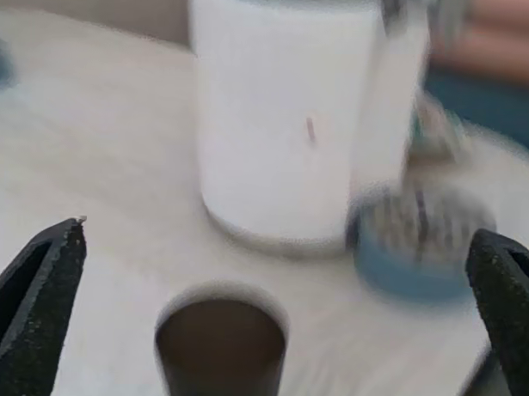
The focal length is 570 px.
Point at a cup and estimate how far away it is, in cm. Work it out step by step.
Position in the image: (222, 327)
Opposite edges: (166, 381), (279, 381)
Size in pixels = 279 − 166 = 113 px
True size ≈ 6.6 cm
Depth = focal length × true size / size in pixels = 570 × 6.6 / 113 = 33.3 cm
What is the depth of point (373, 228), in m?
0.548
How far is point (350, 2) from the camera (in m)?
0.426
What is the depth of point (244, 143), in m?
0.524
